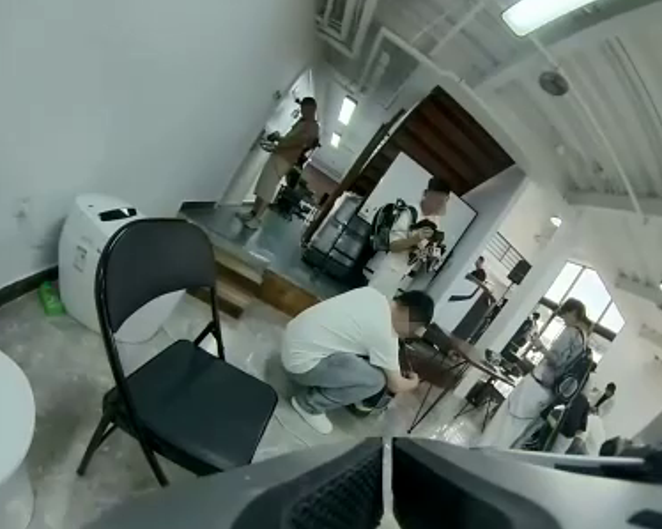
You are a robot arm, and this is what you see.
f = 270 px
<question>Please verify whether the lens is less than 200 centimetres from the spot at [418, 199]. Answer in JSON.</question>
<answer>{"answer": false}</answer>
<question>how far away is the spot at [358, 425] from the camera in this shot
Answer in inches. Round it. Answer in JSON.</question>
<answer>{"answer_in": 61}</answer>
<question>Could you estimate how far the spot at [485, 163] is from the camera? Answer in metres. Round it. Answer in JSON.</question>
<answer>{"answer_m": 2.99}</answer>
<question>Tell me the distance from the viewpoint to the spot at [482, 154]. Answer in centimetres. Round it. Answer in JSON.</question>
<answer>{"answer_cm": 292}</answer>
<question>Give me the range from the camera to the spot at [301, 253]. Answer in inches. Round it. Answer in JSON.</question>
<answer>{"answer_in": 147}</answer>
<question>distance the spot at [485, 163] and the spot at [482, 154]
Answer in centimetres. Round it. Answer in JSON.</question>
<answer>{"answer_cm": 14}</answer>
